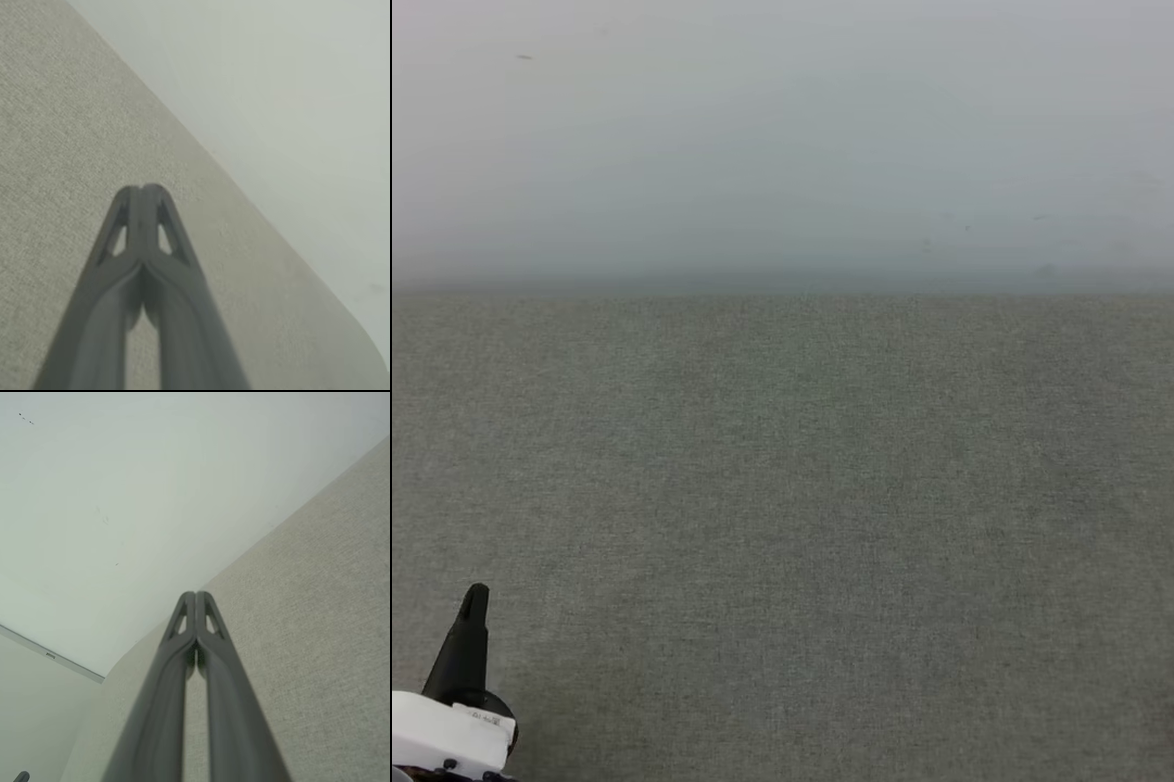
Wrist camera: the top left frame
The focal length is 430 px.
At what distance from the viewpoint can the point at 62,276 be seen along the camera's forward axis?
23.2 centimetres

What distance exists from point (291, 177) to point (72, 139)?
52.8 centimetres

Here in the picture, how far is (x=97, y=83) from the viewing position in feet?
1.19

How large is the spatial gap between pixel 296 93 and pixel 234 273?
0.37m

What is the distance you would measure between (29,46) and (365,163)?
593mm

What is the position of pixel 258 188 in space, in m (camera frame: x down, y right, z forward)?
(-0.013, 0.109, 0.774)

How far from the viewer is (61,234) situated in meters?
0.24

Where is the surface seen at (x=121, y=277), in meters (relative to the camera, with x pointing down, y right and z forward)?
(0.015, -0.013, 0.077)

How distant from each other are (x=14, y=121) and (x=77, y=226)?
0.07 meters

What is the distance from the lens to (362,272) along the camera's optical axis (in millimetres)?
899

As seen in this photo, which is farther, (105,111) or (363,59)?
(363,59)

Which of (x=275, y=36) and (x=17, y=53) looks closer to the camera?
(x=17, y=53)

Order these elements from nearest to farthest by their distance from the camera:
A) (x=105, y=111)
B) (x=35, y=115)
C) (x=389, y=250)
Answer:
1. (x=35, y=115)
2. (x=105, y=111)
3. (x=389, y=250)

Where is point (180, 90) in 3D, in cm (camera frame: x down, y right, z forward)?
(-16.1, -2.3, 65.8)

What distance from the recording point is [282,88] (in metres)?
0.66

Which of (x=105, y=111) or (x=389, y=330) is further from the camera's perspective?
(x=389, y=330)

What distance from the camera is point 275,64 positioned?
0.63m

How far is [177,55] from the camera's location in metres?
0.62

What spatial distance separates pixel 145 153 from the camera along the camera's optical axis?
14.35 inches

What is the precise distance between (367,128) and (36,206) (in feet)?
1.94

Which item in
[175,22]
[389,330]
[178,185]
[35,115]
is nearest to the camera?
[35,115]

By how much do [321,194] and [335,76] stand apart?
22.1 centimetres

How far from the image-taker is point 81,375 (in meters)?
0.06
